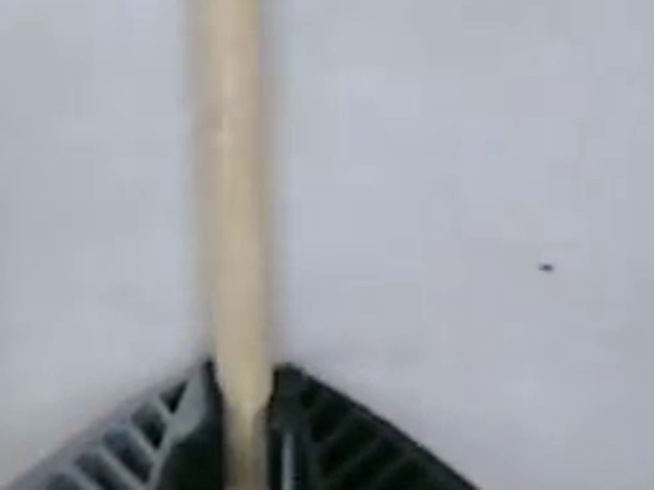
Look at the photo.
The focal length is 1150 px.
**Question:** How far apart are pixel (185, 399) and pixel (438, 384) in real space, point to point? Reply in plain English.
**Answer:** I'd say 2.9 cm.

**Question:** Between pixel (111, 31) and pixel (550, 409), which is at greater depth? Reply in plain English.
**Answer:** Pixel (550, 409) is further.

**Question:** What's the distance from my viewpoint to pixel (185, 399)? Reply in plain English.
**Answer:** That's 12.1 cm.

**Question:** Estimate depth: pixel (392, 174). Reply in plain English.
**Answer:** 11.8 cm or so.

